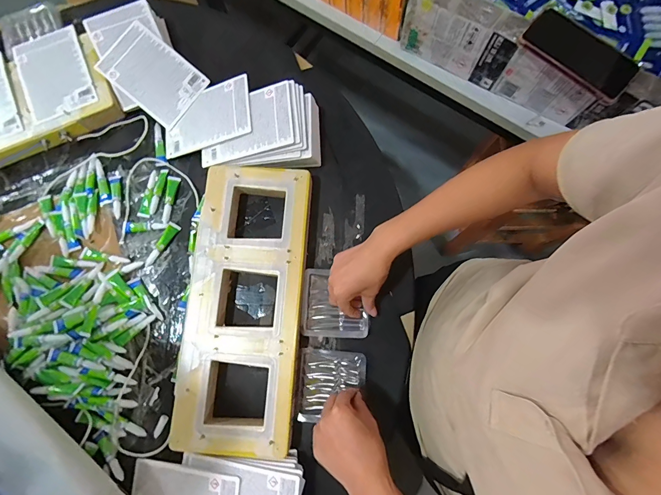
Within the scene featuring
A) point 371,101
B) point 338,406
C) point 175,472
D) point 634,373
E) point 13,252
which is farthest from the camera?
point 371,101

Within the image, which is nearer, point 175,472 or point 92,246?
point 175,472

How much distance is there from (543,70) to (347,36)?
1.170 feet

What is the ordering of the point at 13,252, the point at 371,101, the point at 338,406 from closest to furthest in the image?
the point at 338,406 < the point at 13,252 < the point at 371,101

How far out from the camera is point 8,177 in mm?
584

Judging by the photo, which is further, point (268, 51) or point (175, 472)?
point (268, 51)

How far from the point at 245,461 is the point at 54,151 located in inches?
24.18

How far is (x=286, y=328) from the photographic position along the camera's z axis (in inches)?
19.37

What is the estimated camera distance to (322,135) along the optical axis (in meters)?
0.588

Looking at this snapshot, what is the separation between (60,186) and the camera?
576mm

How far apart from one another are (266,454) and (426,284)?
405 millimetres

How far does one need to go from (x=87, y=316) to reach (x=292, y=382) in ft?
1.075

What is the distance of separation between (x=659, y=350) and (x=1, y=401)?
67.3 centimetres

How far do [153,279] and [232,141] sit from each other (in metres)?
0.262

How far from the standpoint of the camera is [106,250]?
0.548m

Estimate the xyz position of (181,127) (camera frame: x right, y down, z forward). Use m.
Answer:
(-0.265, -0.214, 0.590)

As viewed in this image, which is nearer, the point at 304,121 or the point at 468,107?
the point at 304,121

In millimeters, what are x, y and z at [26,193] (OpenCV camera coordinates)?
(-528, -94, 577)

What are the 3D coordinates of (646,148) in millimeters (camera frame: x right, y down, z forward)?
(212, -67, 223)

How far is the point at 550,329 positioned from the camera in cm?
23.6

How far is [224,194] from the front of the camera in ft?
1.753

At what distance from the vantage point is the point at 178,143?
0.583 m

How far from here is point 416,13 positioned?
546 mm
